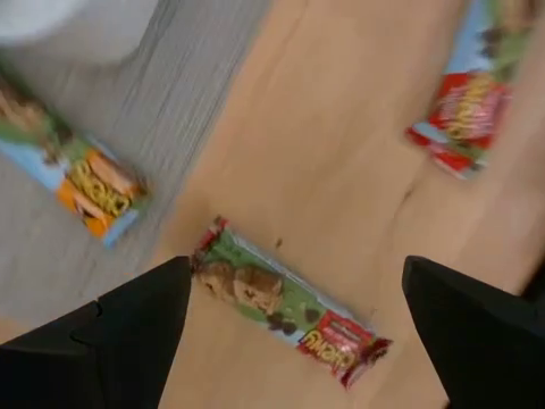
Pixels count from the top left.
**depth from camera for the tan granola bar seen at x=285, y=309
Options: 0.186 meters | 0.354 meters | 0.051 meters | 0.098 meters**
0.186 meters

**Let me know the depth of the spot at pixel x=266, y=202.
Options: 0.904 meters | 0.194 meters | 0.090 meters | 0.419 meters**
0.194 meters

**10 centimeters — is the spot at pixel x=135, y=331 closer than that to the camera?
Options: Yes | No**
Yes

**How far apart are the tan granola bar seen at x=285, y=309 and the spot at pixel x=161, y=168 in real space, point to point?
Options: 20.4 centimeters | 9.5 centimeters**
9.5 centimeters

